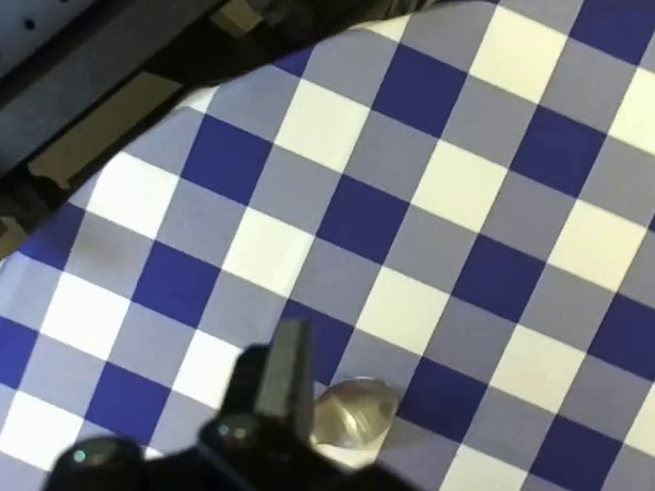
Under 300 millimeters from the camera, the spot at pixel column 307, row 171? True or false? false
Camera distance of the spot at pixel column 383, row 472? 3.8 inches
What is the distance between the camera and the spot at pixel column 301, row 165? 18.2 inches
